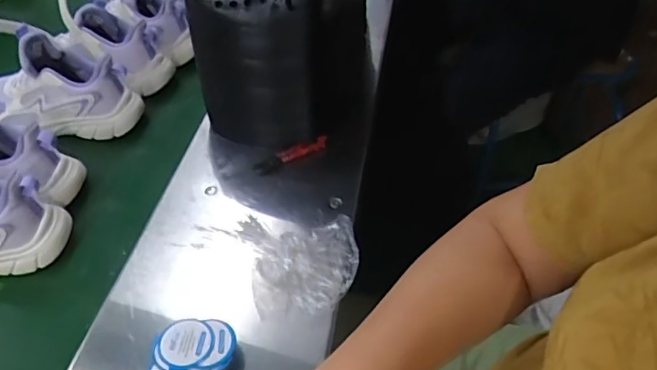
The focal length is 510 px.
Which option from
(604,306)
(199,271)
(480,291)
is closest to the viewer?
(604,306)

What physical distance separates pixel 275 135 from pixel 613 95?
3.446ft

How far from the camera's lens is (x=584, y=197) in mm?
312

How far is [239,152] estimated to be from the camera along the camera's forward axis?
2.164ft

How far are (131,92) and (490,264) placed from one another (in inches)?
22.78

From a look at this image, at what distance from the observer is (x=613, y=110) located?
1349 millimetres

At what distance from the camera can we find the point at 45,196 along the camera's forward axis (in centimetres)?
61.5

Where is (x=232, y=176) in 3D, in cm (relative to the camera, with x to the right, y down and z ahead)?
(-12.0, -1.1, 64.1)

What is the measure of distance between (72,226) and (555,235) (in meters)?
0.531

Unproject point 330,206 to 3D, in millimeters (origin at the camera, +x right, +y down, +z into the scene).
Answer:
(2, 26, 606)

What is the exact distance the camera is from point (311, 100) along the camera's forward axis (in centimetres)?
65.8

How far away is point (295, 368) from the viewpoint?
47.9 centimetres

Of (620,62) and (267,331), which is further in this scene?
(620,62)

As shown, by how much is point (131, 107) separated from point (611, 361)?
0.670 meters

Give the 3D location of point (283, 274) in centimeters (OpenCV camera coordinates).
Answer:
(-4.5, 9.0, 52.0)

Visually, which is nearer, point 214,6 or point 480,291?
point 480,291

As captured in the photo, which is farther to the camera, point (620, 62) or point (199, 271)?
point (620, 62)

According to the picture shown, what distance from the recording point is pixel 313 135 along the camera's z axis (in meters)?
0.670

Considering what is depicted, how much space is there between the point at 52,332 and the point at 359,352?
39.6 cm

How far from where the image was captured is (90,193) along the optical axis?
2.143 ft

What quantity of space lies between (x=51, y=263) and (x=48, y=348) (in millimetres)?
96

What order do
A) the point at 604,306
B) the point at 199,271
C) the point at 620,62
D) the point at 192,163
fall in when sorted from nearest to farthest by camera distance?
the point at 604,306 < the point at 199,271 < the point at 192,163 < the point at 620,62

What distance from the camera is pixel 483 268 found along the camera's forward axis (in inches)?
14.25
